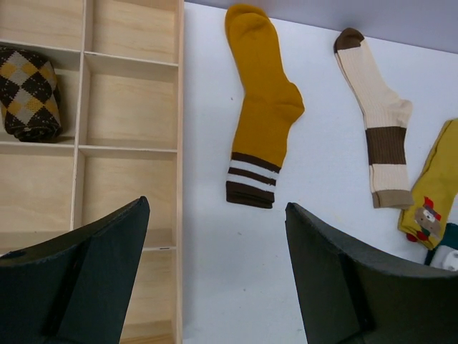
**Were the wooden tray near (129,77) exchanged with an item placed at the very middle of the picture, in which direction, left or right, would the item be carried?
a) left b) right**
a)

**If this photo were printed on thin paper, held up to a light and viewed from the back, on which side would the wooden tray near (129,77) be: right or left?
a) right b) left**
a)

